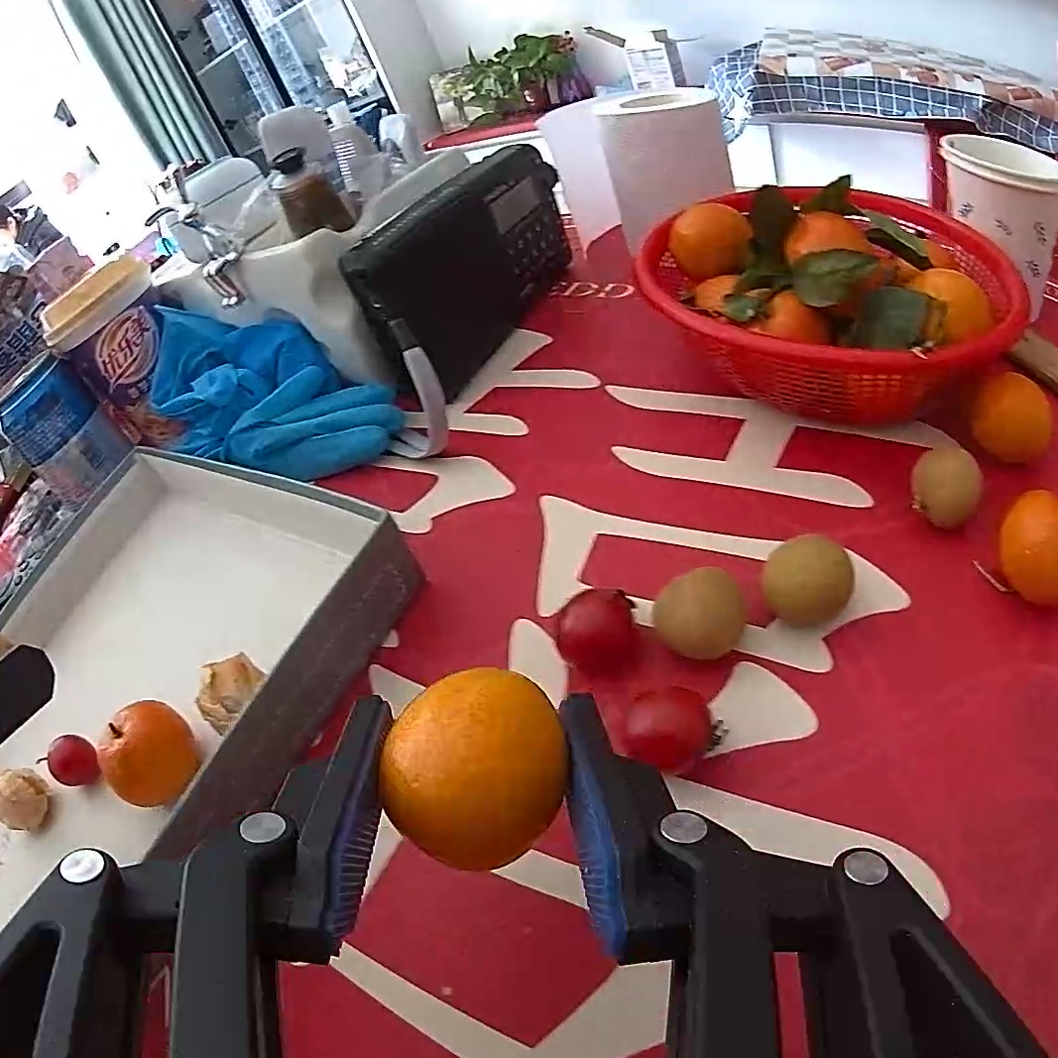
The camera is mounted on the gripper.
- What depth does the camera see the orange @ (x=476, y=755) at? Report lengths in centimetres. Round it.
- The depth is 9 centimetres.
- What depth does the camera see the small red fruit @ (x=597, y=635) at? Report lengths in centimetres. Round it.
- The depth is 16 centimetres.
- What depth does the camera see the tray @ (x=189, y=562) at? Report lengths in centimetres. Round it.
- The depth is 28 centimetres.
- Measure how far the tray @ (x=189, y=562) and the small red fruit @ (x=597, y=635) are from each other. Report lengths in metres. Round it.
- It's about 0.21 metres.
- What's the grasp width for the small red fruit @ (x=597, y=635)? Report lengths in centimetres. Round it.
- Around 2 centimetres, I'd say.
